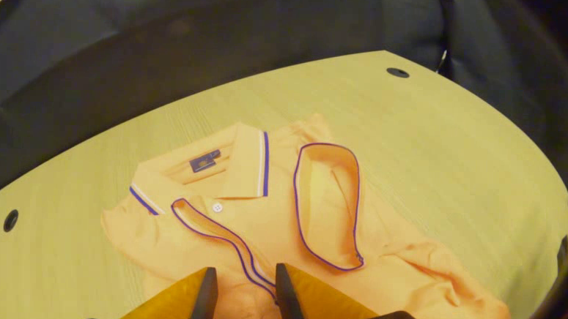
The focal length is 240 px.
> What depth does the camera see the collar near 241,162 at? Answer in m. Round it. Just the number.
0.26
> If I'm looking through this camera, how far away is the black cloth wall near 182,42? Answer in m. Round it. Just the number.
0.35
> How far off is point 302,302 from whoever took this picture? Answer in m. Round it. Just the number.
0.09
